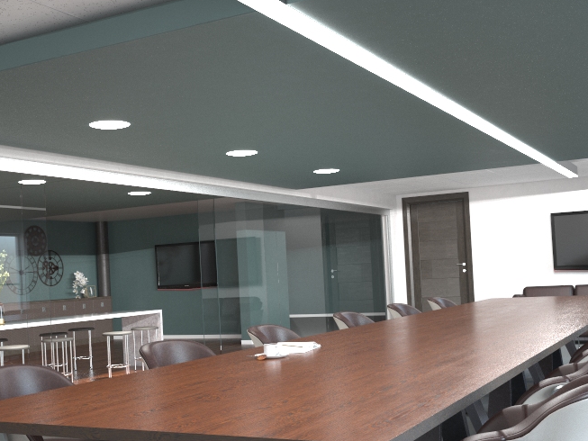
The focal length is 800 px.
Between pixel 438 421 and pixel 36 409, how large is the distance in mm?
1122

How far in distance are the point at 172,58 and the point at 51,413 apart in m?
1.89

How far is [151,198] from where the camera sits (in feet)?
30.9

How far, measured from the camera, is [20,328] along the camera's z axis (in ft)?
18.2

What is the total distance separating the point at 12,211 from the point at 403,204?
7.72 metres

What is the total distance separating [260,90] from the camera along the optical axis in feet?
14.0

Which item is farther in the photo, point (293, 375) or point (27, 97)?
point (27, 97)

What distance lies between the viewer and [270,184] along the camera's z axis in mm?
8683

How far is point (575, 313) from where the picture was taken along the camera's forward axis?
518 cm

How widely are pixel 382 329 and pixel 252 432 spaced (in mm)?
2912

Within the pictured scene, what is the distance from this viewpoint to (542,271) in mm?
11415

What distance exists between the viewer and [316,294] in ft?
32.4

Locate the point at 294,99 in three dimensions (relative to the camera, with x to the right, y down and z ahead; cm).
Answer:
(0, -68, 452)

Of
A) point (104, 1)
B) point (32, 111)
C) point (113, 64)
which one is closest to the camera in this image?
point (104, 1)

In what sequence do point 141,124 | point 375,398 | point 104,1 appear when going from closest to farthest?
point 375,398
point 104,1
point 141,124

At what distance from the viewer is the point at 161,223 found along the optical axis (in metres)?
14.5

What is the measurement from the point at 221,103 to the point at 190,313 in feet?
32.8

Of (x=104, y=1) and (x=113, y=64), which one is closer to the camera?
(x=104, y=1)

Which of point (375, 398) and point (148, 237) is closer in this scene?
point (375, 398)

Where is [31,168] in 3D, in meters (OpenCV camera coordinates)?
(-1.91, -0.37, 5.77)

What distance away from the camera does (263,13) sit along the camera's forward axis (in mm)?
3030

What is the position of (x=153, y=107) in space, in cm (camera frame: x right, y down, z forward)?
(-79, -64, 452)

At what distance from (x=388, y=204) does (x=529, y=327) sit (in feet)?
25.9
